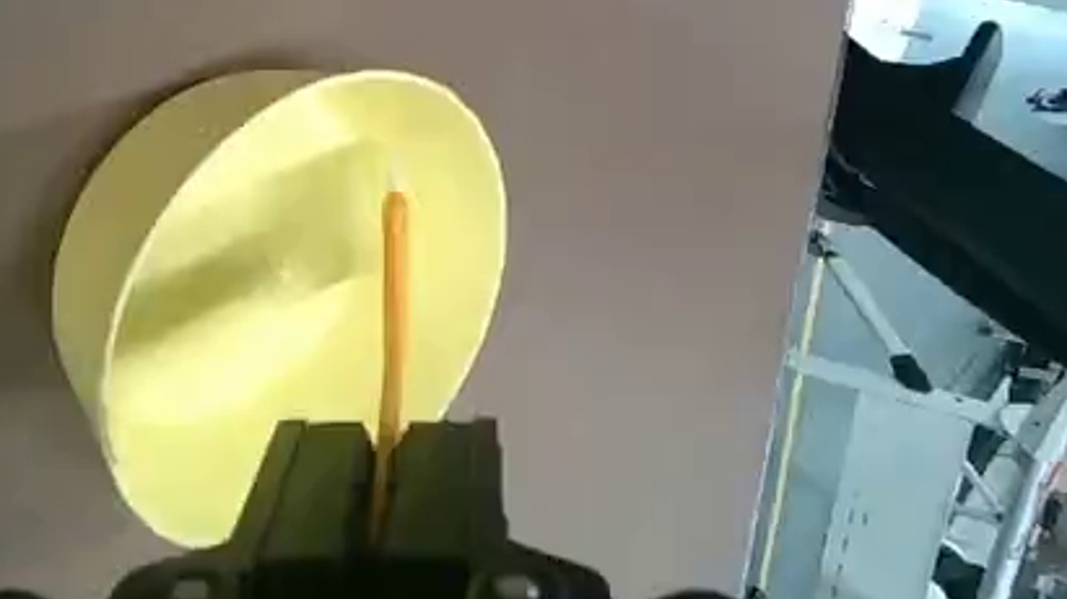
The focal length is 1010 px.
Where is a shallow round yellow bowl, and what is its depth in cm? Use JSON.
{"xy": [224, 309], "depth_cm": 26.6}
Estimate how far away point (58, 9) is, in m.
0.210
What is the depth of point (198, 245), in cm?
25.3
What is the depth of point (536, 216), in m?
0.365
